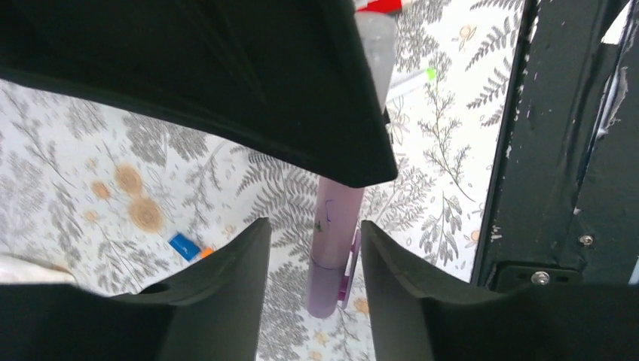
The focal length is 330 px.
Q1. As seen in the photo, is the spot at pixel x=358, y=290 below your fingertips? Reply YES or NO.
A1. YES

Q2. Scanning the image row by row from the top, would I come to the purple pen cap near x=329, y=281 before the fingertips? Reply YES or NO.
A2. NO

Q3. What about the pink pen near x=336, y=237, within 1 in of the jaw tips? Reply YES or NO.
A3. NO

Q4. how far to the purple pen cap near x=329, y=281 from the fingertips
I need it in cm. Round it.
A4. 3 cm

